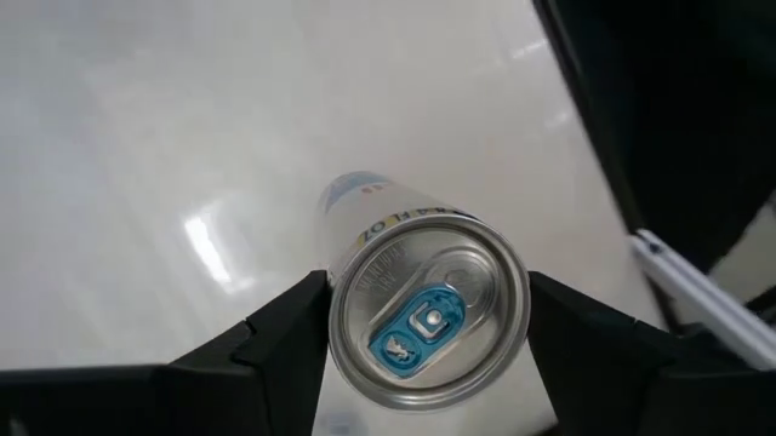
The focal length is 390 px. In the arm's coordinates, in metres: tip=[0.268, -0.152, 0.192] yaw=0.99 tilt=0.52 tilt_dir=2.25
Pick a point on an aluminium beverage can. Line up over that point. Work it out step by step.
Aluminium beverage can: pixel (429, 313)
Spot straight below the gripper: (428, 290)
Error right in the picture ≈ -0.001 m
Error up in the picture ≈ -0.006 m
Picture right, in the arm's axes = (cos(yaw), sin(yaw)) = (cos(0.99), sin(0.99)) = (0.549, 0.836)
Picture up, in the arm's axes = (-sin(yaw), cos(yaw)) = (-0.836, 0.549)
Move = error right × picture right + error up × picture up = -0.001 × (0.549, 0.836) + (-0.006) × (-0.836, 0.549) = (0.004, -0.004) m
New position = tip + move = (0.268, -0.152) + (0.004, -0.004) = (0.272, -0.156) m
Length of the move = √(0.004² + (-0.004)²) = 0.006 m
Lined up already (within 0.02 m)? 0.006 < 0.02, so yes
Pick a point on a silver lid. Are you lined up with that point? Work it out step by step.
Silver lid: pixel (443, 250)
Spot straight below the gripper: (428, 290)
Error right in the picture ≈ 0.001 m
Error up in the picture ≈ 0.011 m
Picture right, in the arm's axes = (cos(yaw), sin(yaw)) = (cos(0.99), sin(0.99)) = (0.549, 0.836)
Picture up, in the arm's axes = (-sin(yaw), cos(yaw)) = (-0.836, 0.549)
Move = error right × picture right + error up × picture up = 0.001 × (0.549, 0.836) + 0.011 × (-0.836, 0.549) = (-0.009, 0.007) m
New position = tip + move = (0.268, -0.152) + (-0.009, 0.007) = (0.259, -0.145) m
Length of the move = √((-0.009)² + 0.007²) = 0.011 m
Lined up (within 0.02 m)? 0.011 < 0.02, so yes
